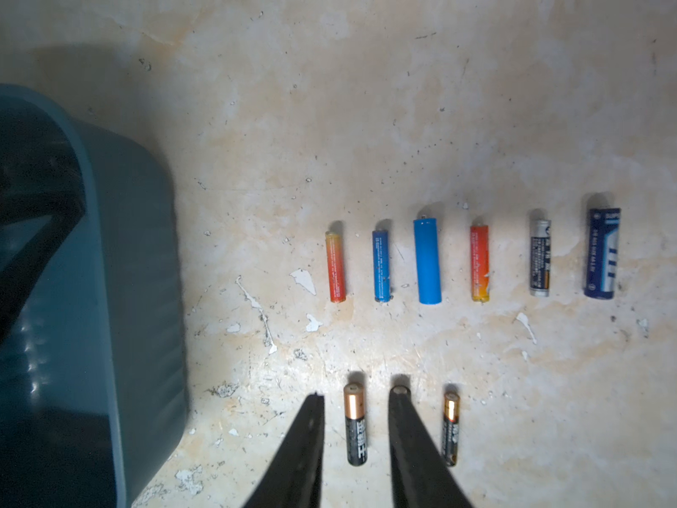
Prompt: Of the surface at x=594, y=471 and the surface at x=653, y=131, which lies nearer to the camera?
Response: The surface at x=653, y=131

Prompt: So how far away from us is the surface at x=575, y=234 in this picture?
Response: Approximately 6.6 inches

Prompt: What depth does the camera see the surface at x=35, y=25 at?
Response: Approximately 8.1 inches

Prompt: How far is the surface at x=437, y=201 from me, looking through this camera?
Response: Approximately 7.0 inches

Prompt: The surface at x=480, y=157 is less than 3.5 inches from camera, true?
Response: No

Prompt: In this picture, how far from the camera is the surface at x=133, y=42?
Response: Approximately 7.7 inches

